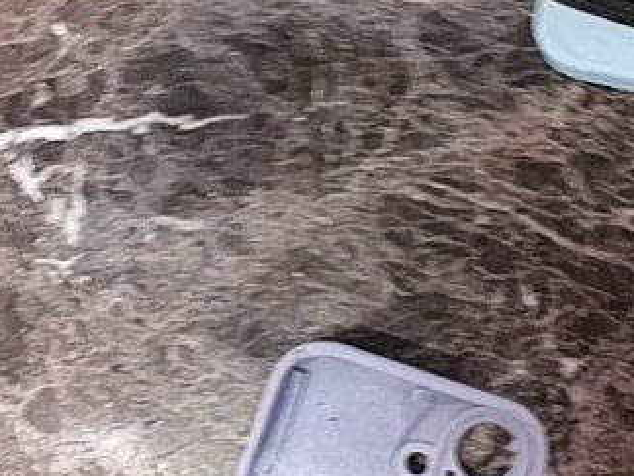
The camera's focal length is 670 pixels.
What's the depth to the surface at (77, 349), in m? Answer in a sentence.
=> The depth of the surface at (77, 349) is 0.211 m.
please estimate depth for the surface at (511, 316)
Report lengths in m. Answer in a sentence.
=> The surface at (511, 316) sits 0.173 m from the camera.
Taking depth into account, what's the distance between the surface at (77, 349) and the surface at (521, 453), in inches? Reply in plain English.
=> Straight-line distance, the surface at (77, 349) to the surface at (521, 453): 5.6 in.
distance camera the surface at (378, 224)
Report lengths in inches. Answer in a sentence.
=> In camera coordinates, the surface at (378, 224) has a depth of 7.3 in.
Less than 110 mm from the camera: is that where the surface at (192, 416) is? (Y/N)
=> N
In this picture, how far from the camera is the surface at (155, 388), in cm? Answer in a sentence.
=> The surface at (155, 388) sits 20.1 cm from the camera.
